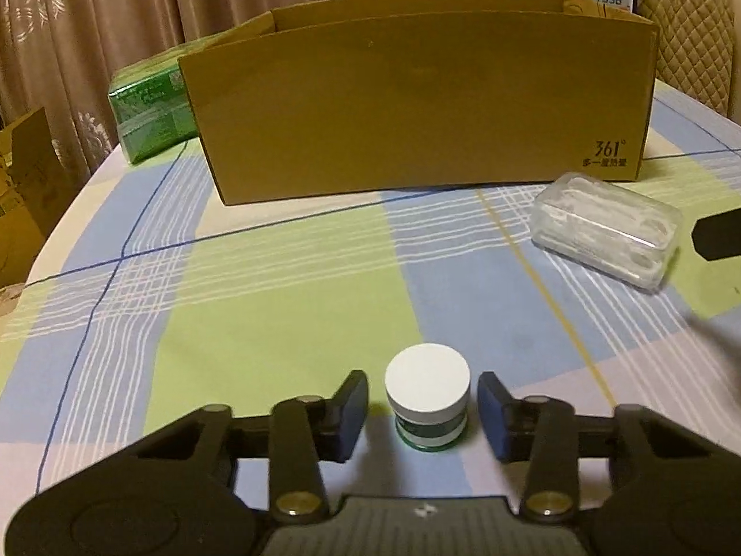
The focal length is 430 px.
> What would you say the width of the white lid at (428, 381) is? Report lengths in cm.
2.8cm
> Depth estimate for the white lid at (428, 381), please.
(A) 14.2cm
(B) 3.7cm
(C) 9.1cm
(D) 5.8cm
A
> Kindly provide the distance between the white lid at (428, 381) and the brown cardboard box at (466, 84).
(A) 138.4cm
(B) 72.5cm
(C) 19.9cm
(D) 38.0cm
C
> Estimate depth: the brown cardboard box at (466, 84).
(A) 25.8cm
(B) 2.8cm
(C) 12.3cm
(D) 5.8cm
A
